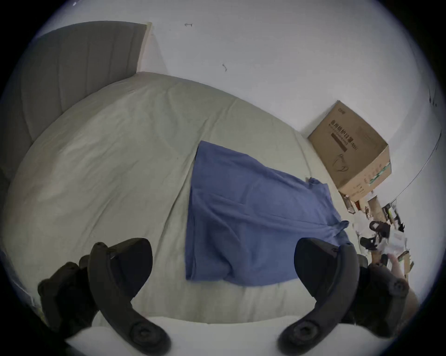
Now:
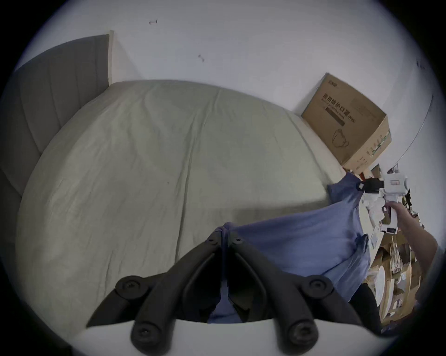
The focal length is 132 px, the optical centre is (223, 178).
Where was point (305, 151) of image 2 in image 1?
[303, 167]
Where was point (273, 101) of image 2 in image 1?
[282, 120]
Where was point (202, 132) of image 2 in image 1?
[213, 129]
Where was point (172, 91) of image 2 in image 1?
[193, 91]
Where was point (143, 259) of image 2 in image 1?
[139, 211]
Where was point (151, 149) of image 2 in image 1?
[168, 131]
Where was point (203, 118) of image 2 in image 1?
[216, 119]
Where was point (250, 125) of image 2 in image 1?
[256, 134]
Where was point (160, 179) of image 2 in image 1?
[171, 154]
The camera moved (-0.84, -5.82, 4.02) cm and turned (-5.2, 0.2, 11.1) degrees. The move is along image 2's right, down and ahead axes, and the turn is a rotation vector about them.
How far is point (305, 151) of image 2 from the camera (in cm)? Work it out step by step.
Match in image 1: (303, 167)
Lens distortion: too large to triangulate
Estimated depth ≈ 51.2 cm
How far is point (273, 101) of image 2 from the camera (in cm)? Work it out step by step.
Match in image 1: (282, 120)
Lens distortion: too large to triangulate
Estimated depth ≈ 86.6 cm
